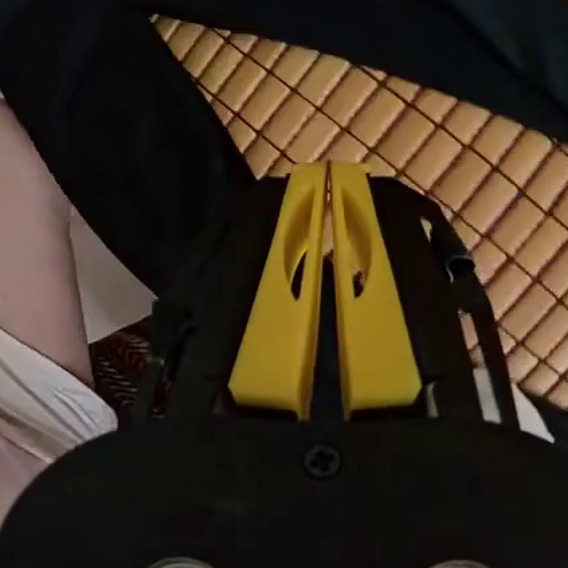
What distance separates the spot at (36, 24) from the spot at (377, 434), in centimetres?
Close to 33.9cm.
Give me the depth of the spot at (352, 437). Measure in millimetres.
55mm or so.
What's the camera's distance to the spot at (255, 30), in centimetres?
16.2cm, roughly.
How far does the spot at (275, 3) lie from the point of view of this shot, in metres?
Looks like 0.152m.
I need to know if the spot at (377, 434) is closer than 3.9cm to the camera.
nope
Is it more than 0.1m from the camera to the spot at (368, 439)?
nope
